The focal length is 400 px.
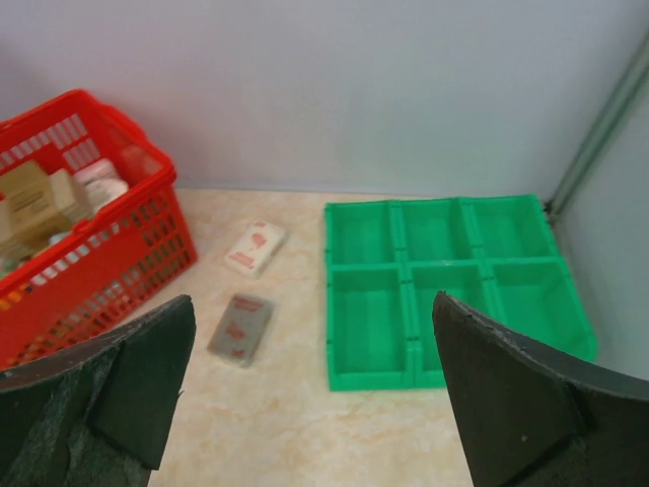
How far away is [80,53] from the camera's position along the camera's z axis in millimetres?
651

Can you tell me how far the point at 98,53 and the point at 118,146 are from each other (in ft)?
0.498

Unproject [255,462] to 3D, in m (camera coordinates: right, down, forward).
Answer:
(-0.096, 0.298, 0.547)

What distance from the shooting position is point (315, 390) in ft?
1.961

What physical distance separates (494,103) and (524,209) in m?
0.195

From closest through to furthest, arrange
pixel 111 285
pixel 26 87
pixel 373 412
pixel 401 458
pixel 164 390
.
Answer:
pixel 164 390 → pixel 401 458 → pixel 373 412 → pixel 111 285 → pixel 26 87

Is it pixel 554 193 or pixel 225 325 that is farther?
pixel 554 193

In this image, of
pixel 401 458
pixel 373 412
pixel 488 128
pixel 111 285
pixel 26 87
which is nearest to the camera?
pixel 401 458

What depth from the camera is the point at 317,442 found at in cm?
55.5

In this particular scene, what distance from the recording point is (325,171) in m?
0.803

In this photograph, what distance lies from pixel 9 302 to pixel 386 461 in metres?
0.530

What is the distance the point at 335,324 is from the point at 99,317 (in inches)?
14.91

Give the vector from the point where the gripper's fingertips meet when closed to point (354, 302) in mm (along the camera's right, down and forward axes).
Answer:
(54, 74, 522)

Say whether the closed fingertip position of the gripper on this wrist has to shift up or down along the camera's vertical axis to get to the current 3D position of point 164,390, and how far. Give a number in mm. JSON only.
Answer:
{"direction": "down", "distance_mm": 23}

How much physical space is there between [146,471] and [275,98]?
2.139ft

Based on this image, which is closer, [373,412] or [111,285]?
[373,412]

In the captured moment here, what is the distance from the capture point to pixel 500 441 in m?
0.095

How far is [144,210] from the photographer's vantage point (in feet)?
1.861

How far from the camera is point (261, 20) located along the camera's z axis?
1.879 ft

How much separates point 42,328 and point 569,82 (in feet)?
2.789

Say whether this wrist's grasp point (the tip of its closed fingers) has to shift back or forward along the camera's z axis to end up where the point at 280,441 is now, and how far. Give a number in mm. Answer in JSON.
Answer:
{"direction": "forward", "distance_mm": 411}

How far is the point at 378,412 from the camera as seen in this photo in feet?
1.880

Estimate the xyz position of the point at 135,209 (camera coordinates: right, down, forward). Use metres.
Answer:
(-0.258, -0.051, 0.540)

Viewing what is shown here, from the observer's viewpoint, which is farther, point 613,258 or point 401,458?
point 613,258

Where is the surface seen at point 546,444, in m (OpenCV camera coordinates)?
(0.043, 0.039, 0.076)

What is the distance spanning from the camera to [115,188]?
723 mm

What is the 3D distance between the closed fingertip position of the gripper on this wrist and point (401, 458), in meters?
0.483
